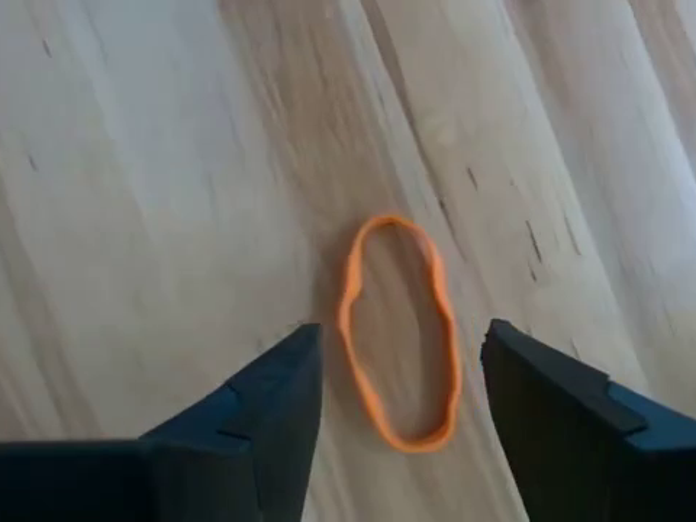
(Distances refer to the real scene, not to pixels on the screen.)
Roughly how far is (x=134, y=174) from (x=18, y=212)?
0.035 m

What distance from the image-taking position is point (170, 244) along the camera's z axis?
0.145 m

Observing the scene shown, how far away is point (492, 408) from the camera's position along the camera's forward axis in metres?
0.096

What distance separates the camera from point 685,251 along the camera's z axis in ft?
0.523

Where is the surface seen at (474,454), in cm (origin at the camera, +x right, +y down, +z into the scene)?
(4.1, 6.3, 15.2)

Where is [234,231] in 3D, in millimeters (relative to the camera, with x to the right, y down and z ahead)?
(-35, -9, 147)

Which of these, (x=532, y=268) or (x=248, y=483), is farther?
(x=532, y=268)

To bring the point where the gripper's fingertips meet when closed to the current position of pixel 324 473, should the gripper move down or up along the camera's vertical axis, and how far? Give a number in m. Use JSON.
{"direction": "down", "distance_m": 0.048}

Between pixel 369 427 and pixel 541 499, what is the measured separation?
0.256 feet

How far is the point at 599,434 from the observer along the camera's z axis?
0.061m

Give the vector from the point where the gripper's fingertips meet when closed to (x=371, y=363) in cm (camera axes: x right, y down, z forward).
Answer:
(-0.7, 1.4, 4.1)

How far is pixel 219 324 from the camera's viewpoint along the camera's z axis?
0.146 m

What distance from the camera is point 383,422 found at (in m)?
0.148

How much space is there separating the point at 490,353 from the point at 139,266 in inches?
4.15

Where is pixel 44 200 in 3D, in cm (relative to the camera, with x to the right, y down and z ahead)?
(-9.0, -1.8, 14.2)

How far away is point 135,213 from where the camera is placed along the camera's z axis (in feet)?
0.474

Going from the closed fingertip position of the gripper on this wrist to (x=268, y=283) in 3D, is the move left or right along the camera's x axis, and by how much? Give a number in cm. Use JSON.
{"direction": "left", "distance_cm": 3.9}

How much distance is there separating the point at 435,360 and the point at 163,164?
105 millimetres

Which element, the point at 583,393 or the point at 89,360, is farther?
the point at 89,360

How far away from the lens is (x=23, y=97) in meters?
0.142

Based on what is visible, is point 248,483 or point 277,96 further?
point 277,96

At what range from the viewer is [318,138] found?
0.149 metres

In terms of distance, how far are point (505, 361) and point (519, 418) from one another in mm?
11

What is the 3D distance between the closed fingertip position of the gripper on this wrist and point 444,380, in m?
0.050

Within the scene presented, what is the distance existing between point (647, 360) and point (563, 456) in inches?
4.44
